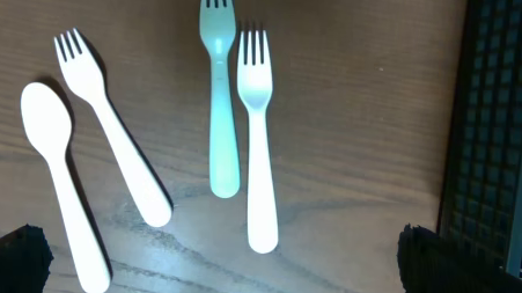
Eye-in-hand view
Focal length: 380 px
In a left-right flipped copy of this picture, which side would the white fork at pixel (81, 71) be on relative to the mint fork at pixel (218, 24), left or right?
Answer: Right
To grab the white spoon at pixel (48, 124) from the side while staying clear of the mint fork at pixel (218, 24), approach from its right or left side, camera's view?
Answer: Left
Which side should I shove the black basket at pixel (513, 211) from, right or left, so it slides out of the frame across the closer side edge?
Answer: Left
